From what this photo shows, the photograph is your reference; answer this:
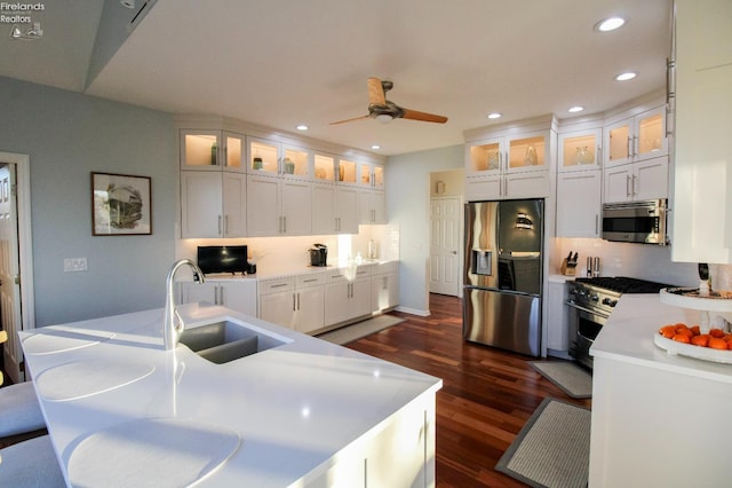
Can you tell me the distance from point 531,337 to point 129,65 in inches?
177

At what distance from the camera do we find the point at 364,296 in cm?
530

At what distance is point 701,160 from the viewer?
1427 mm

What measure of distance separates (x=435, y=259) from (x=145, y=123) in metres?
5.74

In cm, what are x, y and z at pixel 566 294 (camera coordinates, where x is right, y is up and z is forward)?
(221, -56, 382)

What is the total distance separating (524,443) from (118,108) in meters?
4.43

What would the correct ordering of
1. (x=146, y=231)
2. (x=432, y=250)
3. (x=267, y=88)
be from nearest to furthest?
(x=267, y=88) → (x=146, y=231) → (x=432, y=250)

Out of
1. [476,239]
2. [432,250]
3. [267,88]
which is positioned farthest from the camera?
[432,250]

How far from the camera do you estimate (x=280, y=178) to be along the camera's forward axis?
4375mm

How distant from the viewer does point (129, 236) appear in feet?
11.2

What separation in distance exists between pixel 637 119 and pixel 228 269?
14.9ft

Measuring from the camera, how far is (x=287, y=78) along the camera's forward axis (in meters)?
2.76

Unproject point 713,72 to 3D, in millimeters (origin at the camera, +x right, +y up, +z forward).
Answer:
(1395, 687, 1398)

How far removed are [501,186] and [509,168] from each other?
0.21 m

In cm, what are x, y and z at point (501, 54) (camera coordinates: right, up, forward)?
(92, 129, 237)

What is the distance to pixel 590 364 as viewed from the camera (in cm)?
340

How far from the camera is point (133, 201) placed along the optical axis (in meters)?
3.41

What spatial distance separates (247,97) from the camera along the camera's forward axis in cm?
319

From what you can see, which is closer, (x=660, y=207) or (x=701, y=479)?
(x=701, y=479)

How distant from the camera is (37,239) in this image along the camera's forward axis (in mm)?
2904

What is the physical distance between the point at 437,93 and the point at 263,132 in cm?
216

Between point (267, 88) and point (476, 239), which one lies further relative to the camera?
point (476, 239)

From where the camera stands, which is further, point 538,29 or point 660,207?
point 660,207
